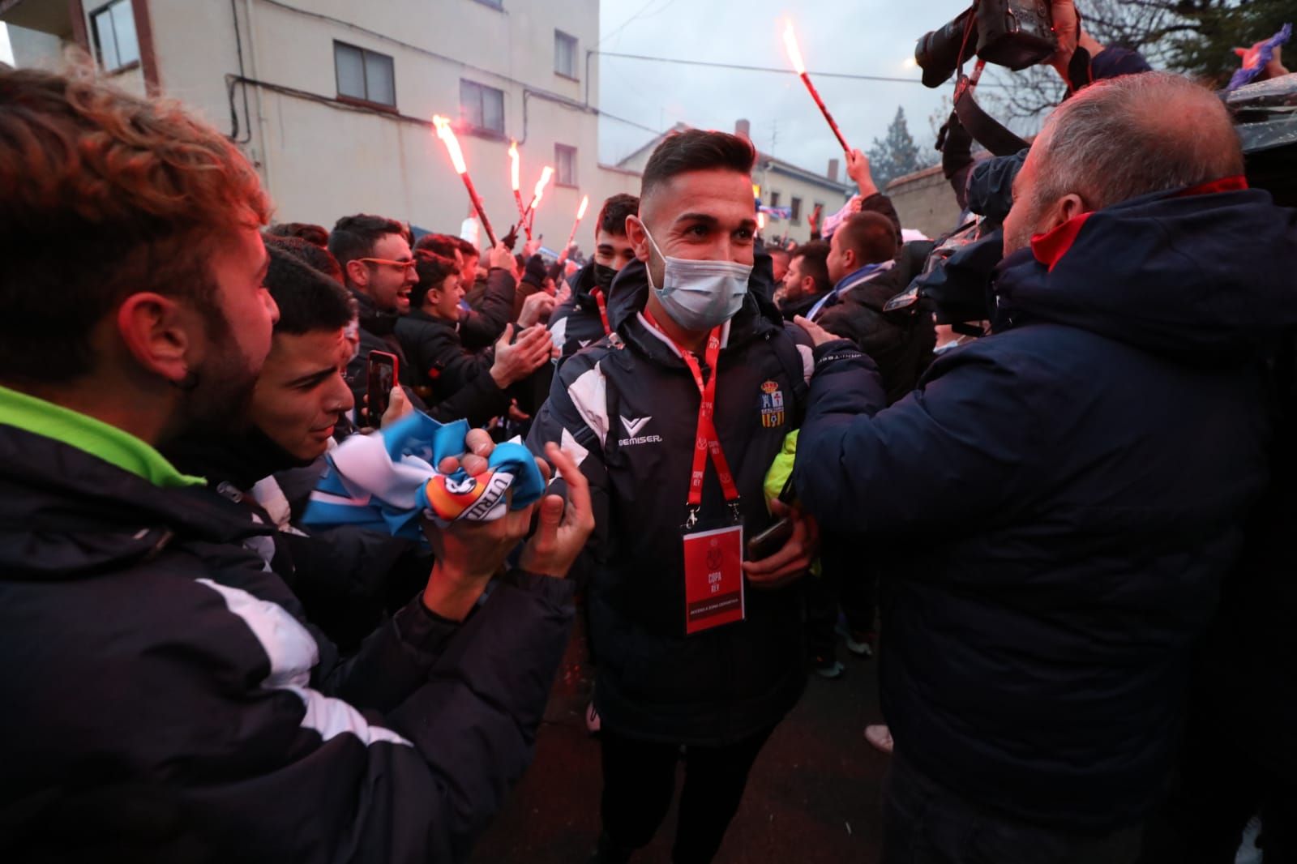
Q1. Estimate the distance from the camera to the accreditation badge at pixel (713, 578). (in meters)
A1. 1.199

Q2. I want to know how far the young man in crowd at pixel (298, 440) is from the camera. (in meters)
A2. 0.987

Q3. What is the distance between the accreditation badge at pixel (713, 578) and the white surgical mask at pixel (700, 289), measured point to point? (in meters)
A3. 0.498

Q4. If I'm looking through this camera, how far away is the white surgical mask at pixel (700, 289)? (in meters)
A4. 1.255

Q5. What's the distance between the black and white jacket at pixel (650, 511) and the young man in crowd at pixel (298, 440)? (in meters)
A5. 0.543

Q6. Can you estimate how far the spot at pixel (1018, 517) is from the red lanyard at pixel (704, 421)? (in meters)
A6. 0.495

